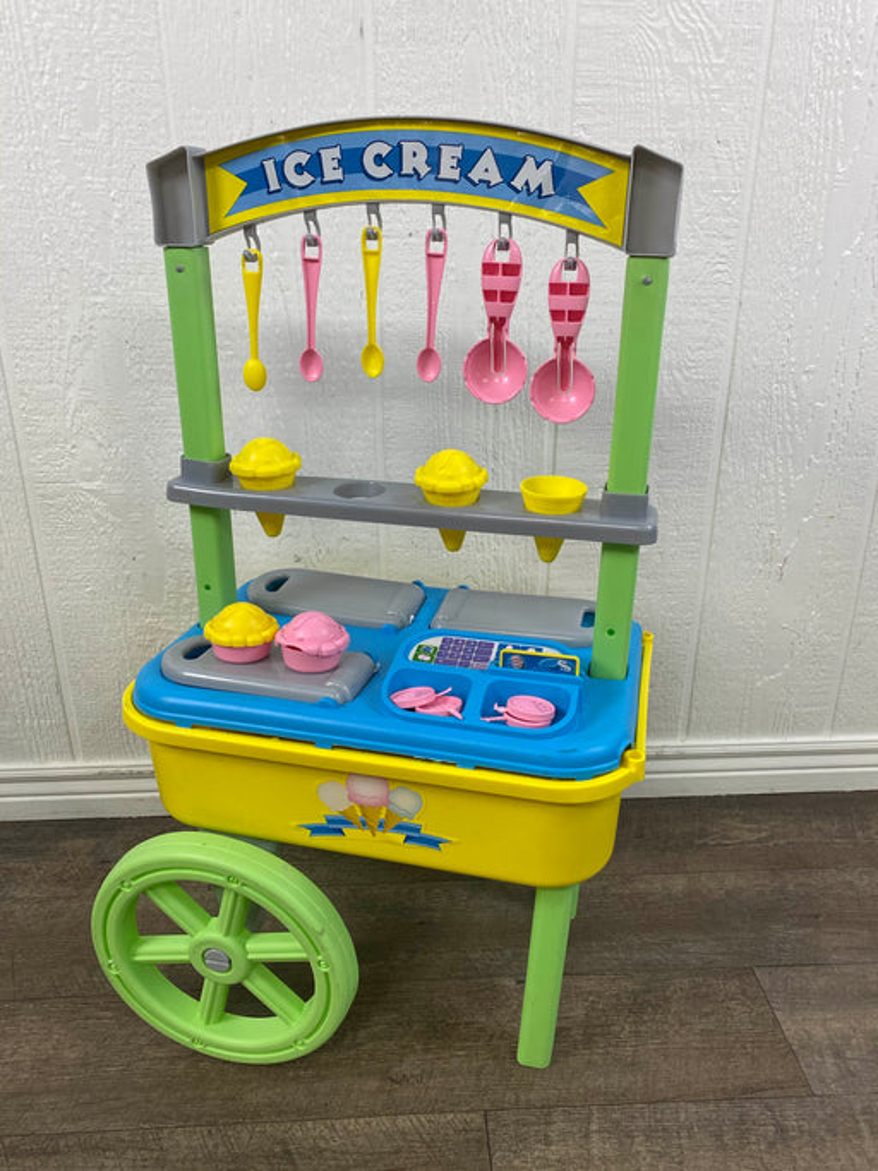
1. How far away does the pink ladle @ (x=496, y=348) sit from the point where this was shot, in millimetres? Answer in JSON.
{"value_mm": 1317}
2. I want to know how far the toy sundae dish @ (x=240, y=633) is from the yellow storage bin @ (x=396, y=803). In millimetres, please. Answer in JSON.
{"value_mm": 251}
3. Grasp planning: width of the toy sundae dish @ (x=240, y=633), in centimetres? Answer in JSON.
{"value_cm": 8.0}
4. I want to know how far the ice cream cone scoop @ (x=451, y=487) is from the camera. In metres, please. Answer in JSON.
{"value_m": 1.279}
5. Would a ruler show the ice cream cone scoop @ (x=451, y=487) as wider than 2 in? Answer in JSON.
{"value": true}
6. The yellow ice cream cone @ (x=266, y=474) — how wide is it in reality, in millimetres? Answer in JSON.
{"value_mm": 76}
